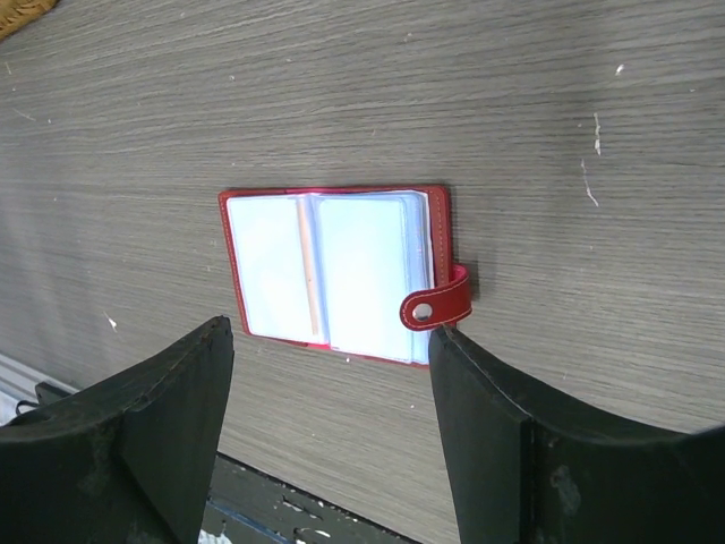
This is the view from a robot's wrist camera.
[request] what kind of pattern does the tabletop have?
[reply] streaky wood grain
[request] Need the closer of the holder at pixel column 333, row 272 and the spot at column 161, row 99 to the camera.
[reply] The holder at pixel column 333, row 272.
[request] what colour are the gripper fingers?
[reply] black
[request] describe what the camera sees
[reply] An open card holder with clear plastic sleeves and a snap strap lies on a wood-grain surface, with two dark gripper fingers in the foreground.
